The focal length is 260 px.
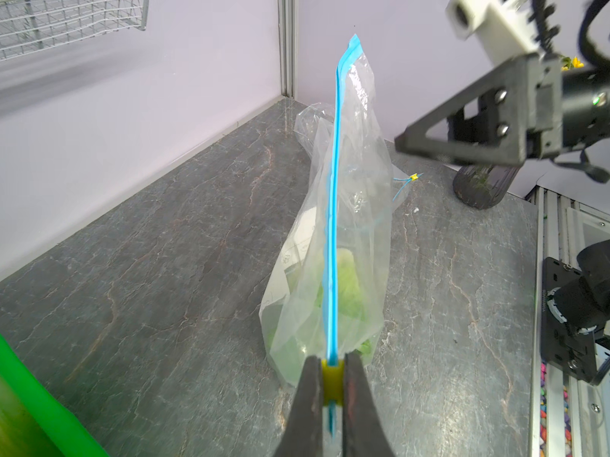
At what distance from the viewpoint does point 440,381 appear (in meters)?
0.335

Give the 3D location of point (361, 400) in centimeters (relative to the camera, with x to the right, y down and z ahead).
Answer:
(1.6, 4.5, 7.0)

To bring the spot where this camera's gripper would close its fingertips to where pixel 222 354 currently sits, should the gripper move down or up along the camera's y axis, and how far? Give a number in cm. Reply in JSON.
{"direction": "down", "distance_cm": 10.7}

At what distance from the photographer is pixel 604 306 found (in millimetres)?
312

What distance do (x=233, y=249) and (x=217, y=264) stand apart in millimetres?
35

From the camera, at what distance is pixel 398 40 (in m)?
0.576

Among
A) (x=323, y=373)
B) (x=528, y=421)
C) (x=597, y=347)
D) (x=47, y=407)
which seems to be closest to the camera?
(x=323, y=373)

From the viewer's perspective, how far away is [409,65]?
59.2 centimetres

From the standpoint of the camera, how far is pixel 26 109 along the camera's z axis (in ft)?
1.283

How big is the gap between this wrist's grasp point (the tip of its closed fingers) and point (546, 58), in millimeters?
224

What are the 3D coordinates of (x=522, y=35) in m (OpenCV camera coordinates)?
(0.150, -0.124, 0.162)

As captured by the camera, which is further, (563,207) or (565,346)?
(563,207)

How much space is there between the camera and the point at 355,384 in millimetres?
76

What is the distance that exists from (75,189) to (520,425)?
75.3 centimetres

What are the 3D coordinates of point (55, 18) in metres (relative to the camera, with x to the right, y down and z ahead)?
(-0.230, -0.182, 0.256)

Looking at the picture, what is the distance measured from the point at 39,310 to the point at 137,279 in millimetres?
117

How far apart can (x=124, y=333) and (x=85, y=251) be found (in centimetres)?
16.2

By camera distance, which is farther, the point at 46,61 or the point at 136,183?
the point at 136,183

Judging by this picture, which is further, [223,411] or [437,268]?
[437,268]

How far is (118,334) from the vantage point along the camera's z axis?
0.365 meters

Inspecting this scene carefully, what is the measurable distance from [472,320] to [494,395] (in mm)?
96

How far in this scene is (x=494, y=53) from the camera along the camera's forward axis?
18.2 centimetres

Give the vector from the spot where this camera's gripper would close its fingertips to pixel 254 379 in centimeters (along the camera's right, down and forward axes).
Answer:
(-7.0, 13.1, 23.9)

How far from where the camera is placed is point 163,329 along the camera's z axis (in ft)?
1.213

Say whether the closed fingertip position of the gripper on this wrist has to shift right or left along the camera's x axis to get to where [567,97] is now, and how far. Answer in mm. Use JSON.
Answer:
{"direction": "right", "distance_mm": 171}

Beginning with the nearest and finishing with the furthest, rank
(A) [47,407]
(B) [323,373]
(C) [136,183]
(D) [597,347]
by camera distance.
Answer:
1. (B) [323,373]
2. (A) [47,407]
3. (D) [597,347]
4. (C) [136,183]

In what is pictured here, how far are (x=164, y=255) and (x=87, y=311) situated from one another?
0.372ft
